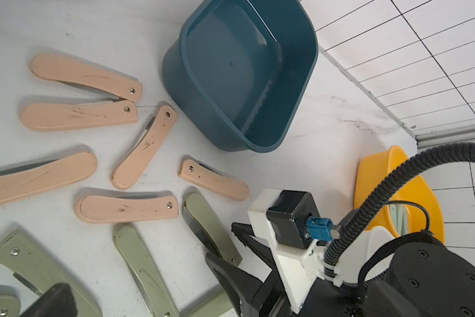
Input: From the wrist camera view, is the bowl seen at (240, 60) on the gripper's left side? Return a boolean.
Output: False
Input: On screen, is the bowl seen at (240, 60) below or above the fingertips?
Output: Above.
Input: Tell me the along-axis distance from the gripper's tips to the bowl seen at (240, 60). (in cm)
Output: Around 35.6 cm.
